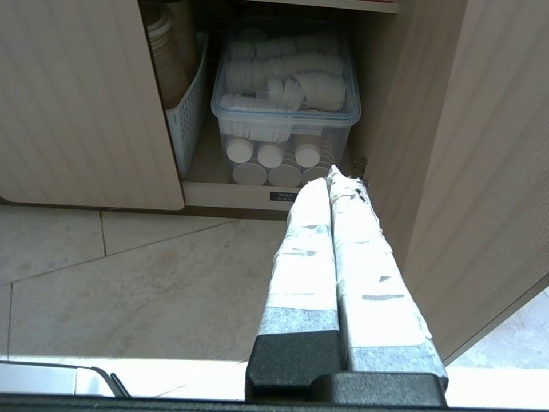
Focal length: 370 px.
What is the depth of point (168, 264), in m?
0.84
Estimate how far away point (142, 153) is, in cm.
73.7
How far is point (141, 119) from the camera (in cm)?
67.5
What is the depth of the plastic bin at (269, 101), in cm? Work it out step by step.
Actual span ≈ 30.2 cm
Edge pixels: (212, 98), (359, 106)
Apparent span = √((359 - 212)² + (106 - 98)²) = 147 px
Depth = focal length · actual span / apparent span = 370 · 30.2 / 147 = 76.0 cm
